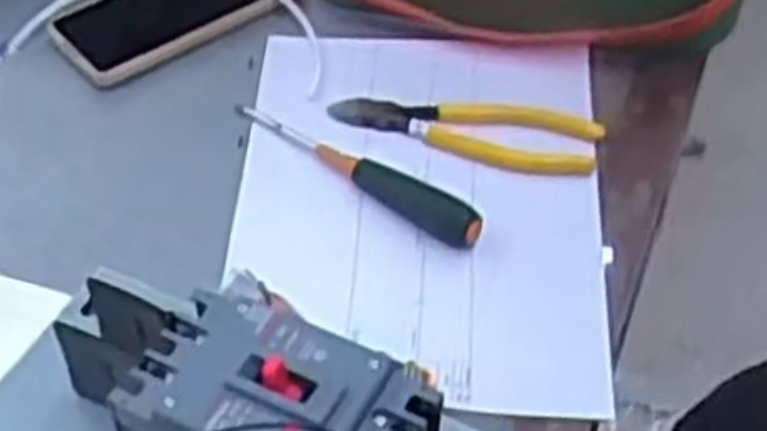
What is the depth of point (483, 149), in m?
0.738
